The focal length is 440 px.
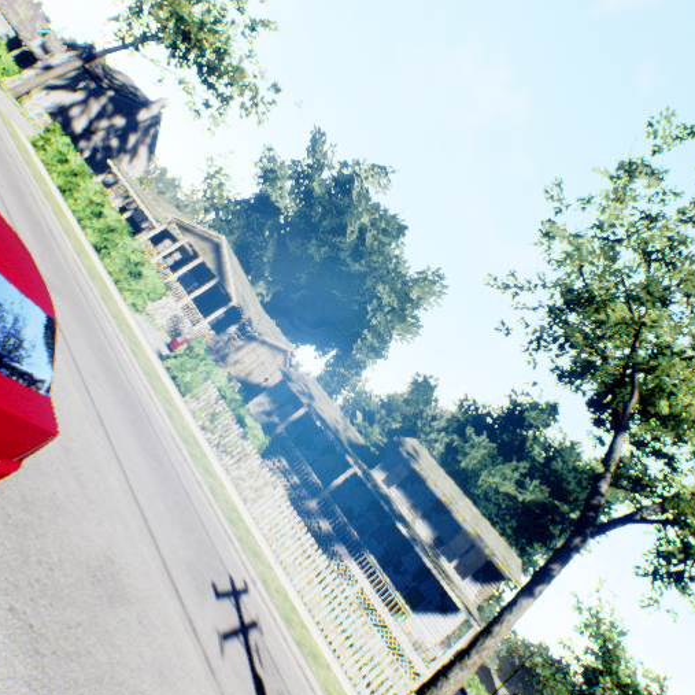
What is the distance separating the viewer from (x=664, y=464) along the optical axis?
20864 mm

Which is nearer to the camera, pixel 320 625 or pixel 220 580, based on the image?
pixel 220 580

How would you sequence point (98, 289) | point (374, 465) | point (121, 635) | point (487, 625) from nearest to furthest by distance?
point (121, 635), point (487, 625), point (98, 289), point (374, 465)

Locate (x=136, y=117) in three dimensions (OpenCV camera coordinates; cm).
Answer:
(-2344, -2558, 4679)

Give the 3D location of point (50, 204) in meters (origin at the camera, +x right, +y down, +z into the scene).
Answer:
(-12.01, -5.77, 17.10)

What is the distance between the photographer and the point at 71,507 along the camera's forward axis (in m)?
5.56

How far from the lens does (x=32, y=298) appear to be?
13.1 ft

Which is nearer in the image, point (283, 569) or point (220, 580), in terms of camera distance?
point (220, 580)

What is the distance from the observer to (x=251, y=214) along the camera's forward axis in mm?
70312

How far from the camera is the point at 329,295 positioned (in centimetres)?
6583

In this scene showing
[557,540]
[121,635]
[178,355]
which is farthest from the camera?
[557,540]

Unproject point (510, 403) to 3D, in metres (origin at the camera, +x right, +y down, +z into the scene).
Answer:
(20.11, 6.82, 55.32)

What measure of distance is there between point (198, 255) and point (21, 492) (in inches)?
1286

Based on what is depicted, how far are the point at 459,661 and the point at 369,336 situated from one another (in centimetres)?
4904

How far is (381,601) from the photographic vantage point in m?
26.0

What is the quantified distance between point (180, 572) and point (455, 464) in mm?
41834

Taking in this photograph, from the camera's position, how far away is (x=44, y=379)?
13.3 ft

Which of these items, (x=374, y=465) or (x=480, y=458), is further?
(x=480, y=458)

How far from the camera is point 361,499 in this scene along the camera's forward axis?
102 feet

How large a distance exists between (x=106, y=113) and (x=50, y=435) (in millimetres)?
54047

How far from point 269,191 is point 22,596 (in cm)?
6758

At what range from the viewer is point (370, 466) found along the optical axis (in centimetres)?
3374

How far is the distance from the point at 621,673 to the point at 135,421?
6152cm
